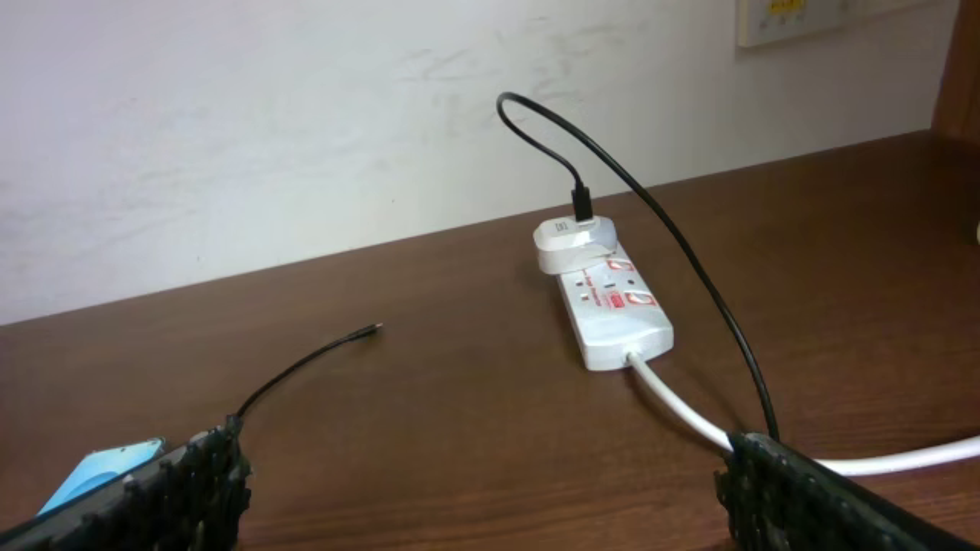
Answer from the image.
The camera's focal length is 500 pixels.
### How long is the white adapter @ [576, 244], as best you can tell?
6.9 cm.

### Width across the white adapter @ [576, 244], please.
4.6 cm.

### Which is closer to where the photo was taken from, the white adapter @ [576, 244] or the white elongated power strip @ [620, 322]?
The white elongated power strip.

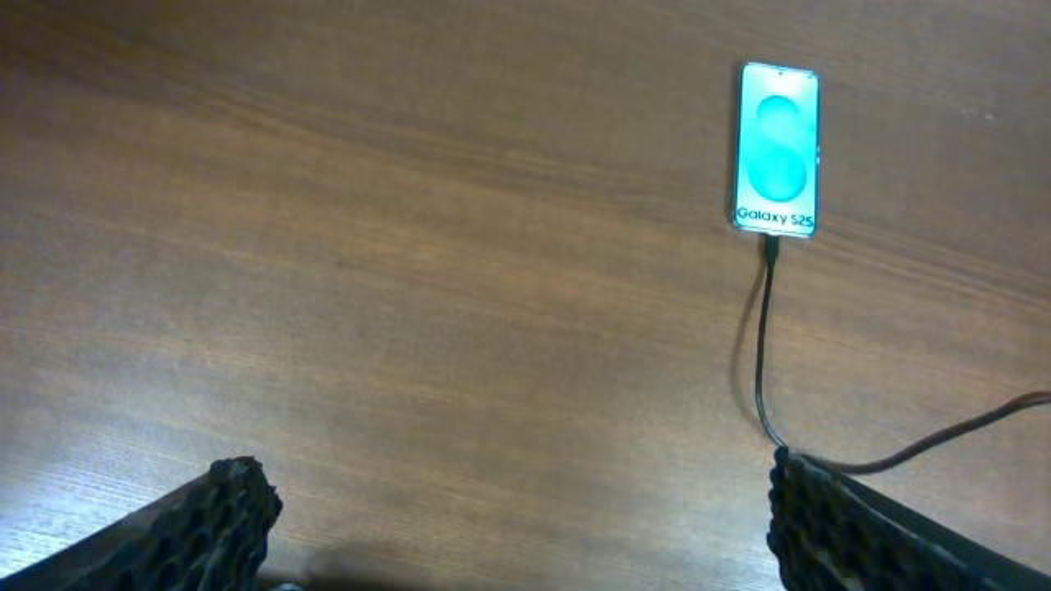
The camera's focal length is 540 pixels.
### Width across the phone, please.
7.0 cm.

